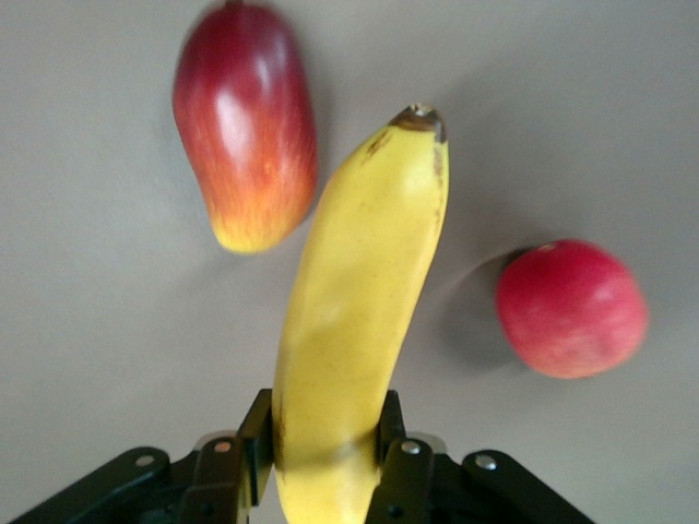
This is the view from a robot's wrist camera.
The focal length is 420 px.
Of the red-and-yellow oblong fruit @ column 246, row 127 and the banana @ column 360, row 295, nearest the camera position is the banana.
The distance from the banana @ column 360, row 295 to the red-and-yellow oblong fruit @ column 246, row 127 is 0.114 meters.
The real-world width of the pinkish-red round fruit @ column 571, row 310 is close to 0.076 meters.
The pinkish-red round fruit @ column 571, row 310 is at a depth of 0.219 meters.
